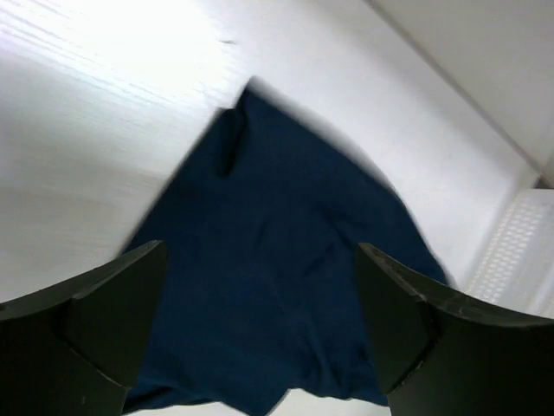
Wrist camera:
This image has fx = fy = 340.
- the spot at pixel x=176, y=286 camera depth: 27 cm.
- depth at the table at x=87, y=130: 20 cm.
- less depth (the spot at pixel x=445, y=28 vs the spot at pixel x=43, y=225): The spot at pixel x=43, y=225.
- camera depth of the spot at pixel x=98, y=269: 11 cm.
